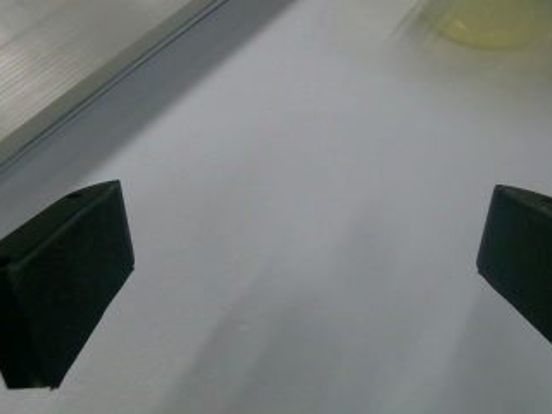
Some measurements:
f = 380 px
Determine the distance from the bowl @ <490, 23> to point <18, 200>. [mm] approximately 280 millimetres
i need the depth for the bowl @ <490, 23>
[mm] approximately 226 millimetres
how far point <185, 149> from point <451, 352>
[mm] approximately 145 millimetres
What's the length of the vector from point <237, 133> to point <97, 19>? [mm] approximately 122 millimetres
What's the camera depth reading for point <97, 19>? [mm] approximately 227 millimetres
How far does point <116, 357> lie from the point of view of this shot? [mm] approximately 137 millimetres
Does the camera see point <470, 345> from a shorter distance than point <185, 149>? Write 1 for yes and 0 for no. 1
